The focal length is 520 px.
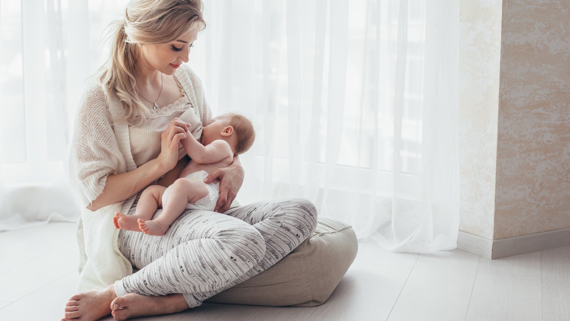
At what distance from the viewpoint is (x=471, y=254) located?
225cm

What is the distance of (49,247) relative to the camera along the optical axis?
235 centimetres

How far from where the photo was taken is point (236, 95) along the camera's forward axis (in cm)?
267

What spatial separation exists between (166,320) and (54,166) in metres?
1.62

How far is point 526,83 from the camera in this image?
2159 mm

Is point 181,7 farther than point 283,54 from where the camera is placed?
No

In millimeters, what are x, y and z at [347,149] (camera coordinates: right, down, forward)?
(299, -53, 2505)

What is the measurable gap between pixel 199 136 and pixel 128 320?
671 mm

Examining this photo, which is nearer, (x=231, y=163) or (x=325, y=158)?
(x=231, y=163)

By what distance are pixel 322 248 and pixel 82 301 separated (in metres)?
0.77

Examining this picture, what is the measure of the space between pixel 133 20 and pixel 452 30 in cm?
130

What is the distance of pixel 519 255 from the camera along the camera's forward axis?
222 centimetres

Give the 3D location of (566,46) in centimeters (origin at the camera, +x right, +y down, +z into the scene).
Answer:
(119, -48, 222)

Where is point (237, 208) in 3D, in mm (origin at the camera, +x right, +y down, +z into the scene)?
(-174, 178, 1926)

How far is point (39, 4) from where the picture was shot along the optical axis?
2.67m

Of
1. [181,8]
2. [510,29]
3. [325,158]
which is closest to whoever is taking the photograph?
[181,8]

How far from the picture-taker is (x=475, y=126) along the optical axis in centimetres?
223

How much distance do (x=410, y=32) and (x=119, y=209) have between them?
1.40 metres

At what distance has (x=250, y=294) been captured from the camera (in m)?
1.69

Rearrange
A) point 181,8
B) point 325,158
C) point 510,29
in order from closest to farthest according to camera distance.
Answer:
point 181,8
point 510,29
point 325,158

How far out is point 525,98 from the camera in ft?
7.11

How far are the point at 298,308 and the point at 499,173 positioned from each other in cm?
105

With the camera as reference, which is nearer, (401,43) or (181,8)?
(181,8)
